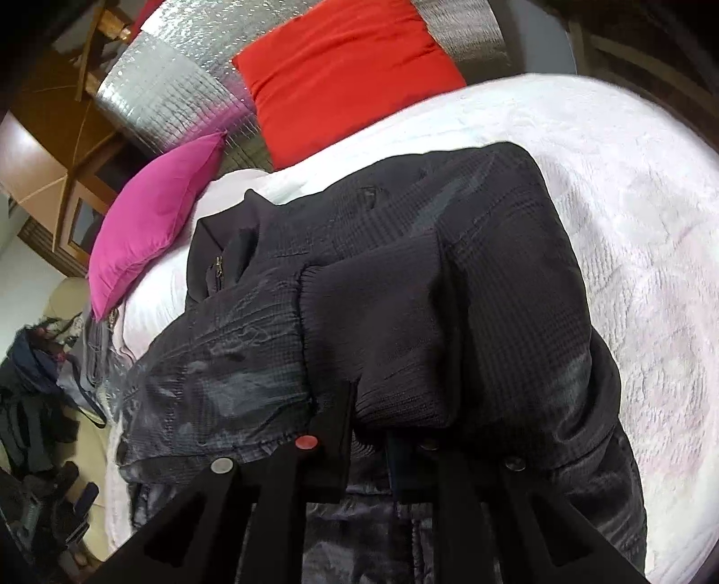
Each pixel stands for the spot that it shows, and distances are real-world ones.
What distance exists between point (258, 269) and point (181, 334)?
87 millimetres

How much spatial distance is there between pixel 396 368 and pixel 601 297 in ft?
0.38

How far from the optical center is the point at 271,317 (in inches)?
5.92

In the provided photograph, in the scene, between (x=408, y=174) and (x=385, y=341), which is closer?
(x=385, y=341)

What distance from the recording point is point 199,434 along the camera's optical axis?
138 millimetres

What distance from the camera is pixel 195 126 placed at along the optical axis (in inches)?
20.63

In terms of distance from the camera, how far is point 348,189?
21.2 cm

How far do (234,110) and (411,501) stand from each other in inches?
32.54

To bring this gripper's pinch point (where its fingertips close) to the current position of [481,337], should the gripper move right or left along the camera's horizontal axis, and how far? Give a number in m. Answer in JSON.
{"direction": "right", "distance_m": 0.043}

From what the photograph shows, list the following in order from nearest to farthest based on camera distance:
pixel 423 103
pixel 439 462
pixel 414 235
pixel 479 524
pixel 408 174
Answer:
1. pixel 479 524
2. pixel 439 462
3. pixel 414 235
4. pixel 408 174
5. pixel 423 103

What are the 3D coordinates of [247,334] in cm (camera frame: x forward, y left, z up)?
(15.4, 7.0, -1.1)

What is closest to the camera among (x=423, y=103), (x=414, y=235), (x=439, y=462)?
(x=439, y=462)

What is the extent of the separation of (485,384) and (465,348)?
16 millimetres

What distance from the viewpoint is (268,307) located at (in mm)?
154

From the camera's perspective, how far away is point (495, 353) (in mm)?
90

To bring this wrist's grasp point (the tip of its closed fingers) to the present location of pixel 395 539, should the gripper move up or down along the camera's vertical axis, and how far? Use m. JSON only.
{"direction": "down", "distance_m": 0.058}

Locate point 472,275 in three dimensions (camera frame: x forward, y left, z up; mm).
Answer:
(111, -47, 17)

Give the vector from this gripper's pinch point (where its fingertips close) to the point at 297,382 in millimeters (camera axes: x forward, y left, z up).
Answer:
(3, 34, 3)

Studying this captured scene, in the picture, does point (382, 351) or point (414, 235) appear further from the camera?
point (414, 235)

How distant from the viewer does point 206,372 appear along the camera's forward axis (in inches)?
6.24

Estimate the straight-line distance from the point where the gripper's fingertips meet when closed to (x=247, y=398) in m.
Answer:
0.07

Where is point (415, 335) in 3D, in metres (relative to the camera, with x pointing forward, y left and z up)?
(0.101, -0.019, -0.008)

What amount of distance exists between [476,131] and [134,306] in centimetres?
63.4

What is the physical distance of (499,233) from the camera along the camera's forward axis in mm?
111

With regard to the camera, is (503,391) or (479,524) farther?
(503,391)

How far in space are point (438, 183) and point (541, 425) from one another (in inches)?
5.59

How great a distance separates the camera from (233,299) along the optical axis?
0.17 metres
